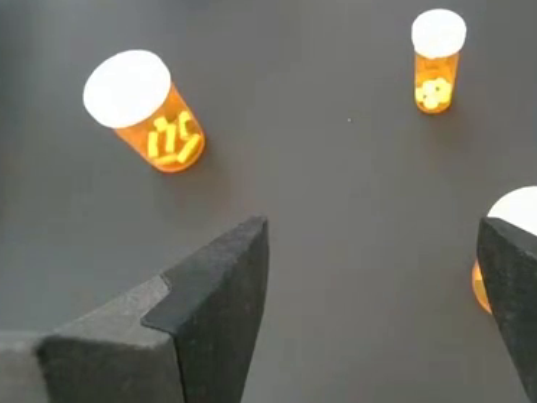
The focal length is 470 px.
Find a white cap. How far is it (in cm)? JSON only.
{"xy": [127, 87], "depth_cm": 24.4}
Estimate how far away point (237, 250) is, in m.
0.09
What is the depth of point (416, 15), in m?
0.32
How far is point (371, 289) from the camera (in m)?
0.24
